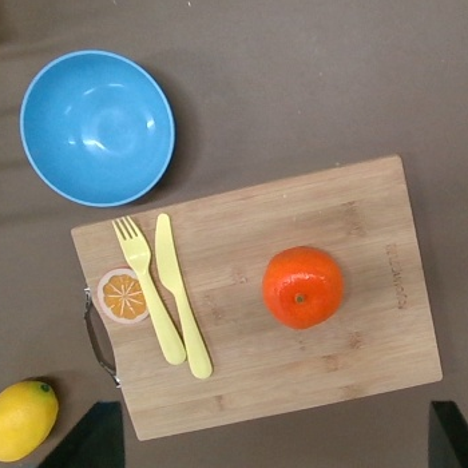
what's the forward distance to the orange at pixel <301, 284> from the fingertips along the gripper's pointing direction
about 0.290m
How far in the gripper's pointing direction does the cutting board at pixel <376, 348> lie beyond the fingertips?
about 0.355m
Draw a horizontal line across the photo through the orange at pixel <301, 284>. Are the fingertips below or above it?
below
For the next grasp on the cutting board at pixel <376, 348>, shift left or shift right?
right
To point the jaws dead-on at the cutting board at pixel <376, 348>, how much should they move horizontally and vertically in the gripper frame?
right by 0.077m, down by 0.103m
